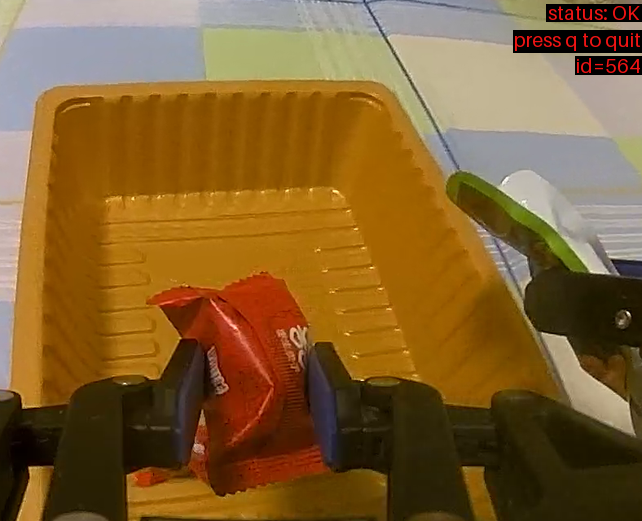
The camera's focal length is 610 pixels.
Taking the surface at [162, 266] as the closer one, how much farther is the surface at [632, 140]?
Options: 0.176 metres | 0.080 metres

0.176 metres

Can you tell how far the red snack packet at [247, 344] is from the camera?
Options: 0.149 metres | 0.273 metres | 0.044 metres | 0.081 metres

0.149 metres

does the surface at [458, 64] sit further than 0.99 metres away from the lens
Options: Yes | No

No

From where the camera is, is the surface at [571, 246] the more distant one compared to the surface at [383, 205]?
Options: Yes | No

No

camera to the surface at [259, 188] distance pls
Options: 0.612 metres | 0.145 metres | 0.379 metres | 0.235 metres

0.379 metres

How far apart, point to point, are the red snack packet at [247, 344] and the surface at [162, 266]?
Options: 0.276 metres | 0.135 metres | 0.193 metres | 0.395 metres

0.193 metres

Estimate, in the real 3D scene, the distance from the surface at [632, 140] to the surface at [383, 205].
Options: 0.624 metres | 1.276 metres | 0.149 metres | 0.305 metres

0.305 metres

